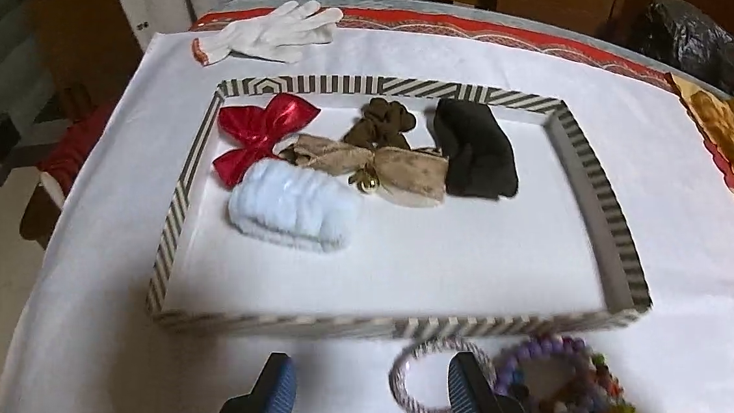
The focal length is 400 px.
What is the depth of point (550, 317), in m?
0.221
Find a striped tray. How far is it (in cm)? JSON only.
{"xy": [601, 188], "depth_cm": 29.4}
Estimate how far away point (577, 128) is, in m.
0.322
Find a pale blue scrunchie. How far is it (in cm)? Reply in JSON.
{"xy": [292, 209], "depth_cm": 25.1}
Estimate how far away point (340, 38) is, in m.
0.437
